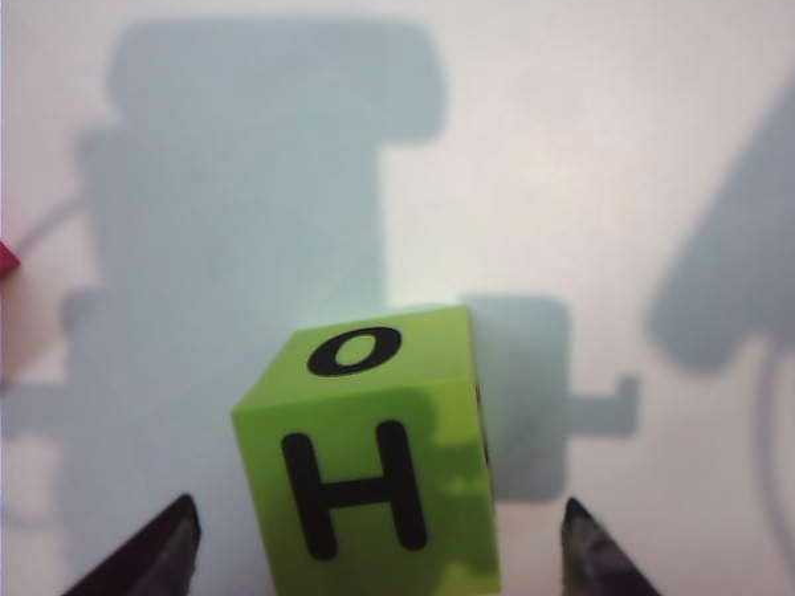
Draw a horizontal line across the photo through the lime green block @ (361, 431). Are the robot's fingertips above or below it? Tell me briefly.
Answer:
In the photo, the robot's fingertips are below the lime green block @ (361, 431).
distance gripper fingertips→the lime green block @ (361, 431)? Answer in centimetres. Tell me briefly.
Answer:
Distance from the claw tips to the lime green block @ (361, 431) is estimated at 2.7 centimetres.
